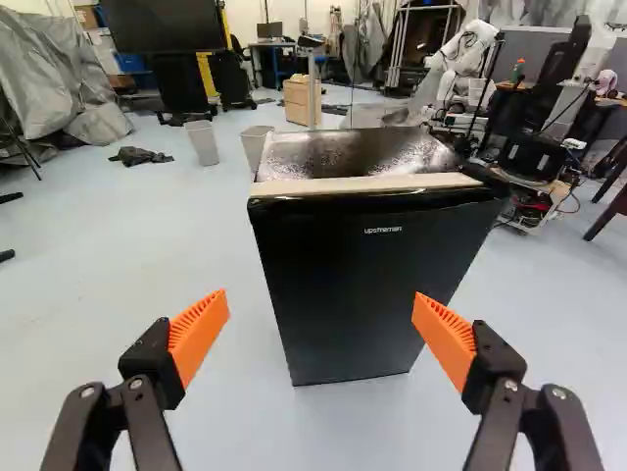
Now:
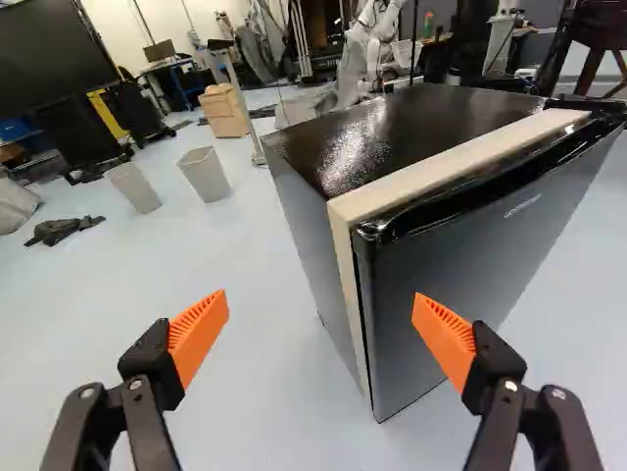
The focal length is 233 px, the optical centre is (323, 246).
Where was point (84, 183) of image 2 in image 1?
[170, 125]
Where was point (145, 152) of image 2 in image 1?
[225, 115]
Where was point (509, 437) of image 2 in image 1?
on the gripper
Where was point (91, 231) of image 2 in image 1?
[160, 165]
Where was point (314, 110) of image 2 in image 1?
[381, 120]
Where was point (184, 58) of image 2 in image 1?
[288, 42]
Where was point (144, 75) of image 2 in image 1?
[250, 48]
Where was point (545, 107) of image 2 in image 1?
[458, 170]
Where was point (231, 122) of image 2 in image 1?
[303, 110]
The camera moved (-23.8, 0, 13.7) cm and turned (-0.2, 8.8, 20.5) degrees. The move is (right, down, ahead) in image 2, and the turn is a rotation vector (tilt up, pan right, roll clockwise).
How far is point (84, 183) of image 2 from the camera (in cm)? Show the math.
In image 1: (170, 125)
Lens distortion: too large to triangulate
Depth by eye ≈ 307.1 cm
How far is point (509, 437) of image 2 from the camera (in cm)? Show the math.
In image 1: it moves with the camera, so can't triangulate
Depth by eye ≈ 8.2 cm
